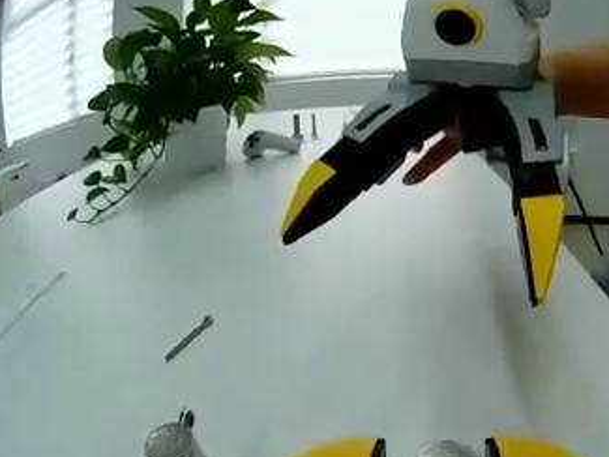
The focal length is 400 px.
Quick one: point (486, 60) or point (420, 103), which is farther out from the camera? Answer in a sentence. Point (420, 103) is further.
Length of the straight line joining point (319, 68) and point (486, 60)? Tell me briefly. Best guess: 218.8cm.
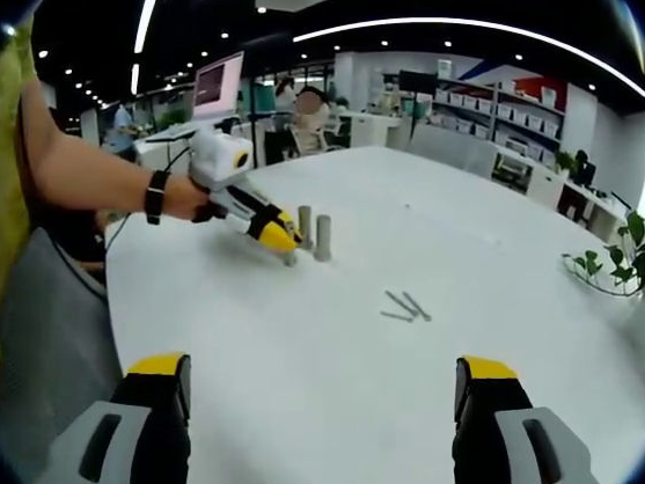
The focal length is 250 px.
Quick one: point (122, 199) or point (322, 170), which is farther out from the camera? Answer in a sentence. Point (322, 170) is further.
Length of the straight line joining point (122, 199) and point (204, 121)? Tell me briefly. Best guess: 63.6cm.
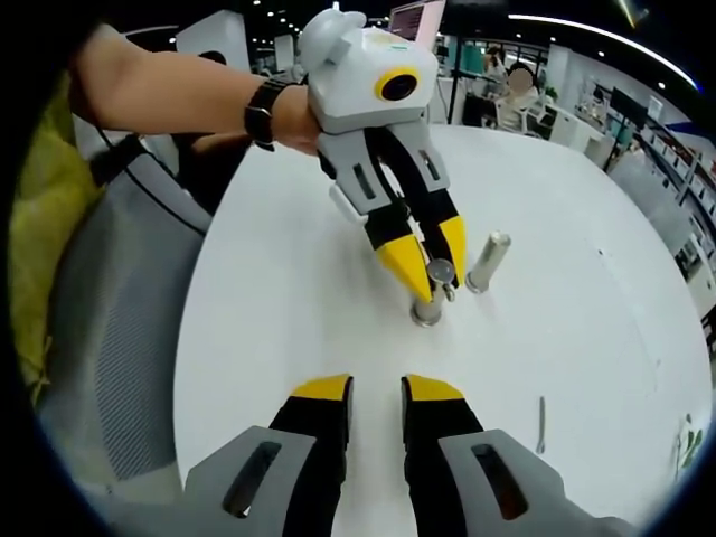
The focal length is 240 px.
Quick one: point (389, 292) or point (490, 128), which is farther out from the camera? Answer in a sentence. Point (490, 128) is further.
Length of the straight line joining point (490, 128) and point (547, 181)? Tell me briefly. Best guess: 197.7cm.
